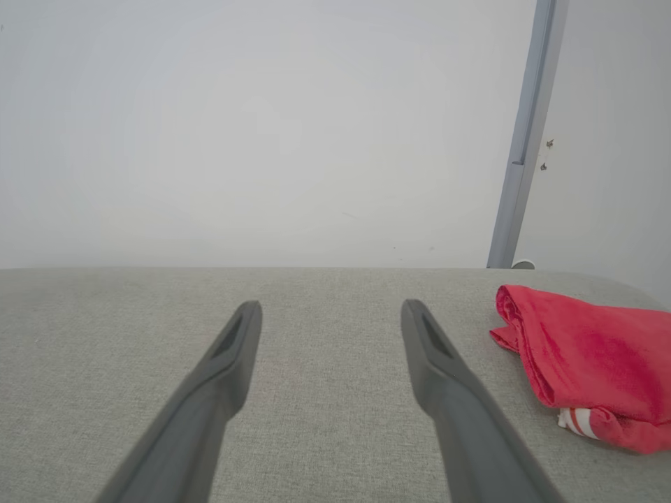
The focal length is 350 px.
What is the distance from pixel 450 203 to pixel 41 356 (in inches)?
23.63

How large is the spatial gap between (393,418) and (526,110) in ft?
1.715

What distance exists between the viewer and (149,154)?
0.587 metres

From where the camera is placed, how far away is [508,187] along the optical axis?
0.600m

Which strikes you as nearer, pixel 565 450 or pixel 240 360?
pixel 240 360

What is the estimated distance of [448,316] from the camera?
0.353 m

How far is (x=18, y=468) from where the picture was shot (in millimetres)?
223

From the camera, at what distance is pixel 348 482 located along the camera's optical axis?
0.702 ft

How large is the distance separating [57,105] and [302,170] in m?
0.428

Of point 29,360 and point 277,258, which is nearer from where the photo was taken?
point 29,360

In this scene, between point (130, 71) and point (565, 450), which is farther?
point (130, 71)

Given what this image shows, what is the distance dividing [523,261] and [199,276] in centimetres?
60.1

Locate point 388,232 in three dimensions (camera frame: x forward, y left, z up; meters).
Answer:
(0.642, -0.098, 0.035)

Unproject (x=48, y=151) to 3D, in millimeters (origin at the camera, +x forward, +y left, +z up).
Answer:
(586, 515, 179)

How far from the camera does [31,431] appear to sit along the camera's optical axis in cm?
24.7

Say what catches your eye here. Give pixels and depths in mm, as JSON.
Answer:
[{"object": "red garment", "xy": [604, 356], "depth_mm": 256}]

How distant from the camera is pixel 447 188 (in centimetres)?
59.9

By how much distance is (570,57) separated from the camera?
0.527 metres
